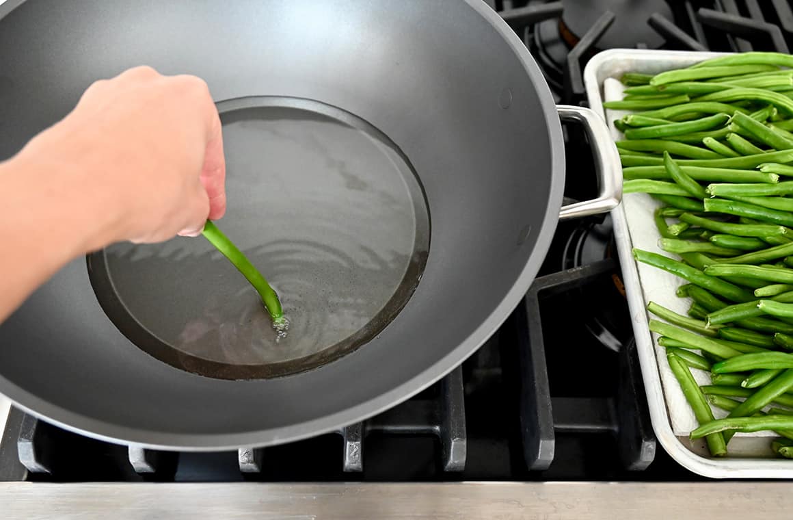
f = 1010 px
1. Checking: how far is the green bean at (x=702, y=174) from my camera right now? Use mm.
716 mm, roughly.
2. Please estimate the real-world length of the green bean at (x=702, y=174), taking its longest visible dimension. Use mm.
Probably 110 mm.
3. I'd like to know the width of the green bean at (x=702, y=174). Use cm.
Around 0.9 cm across.
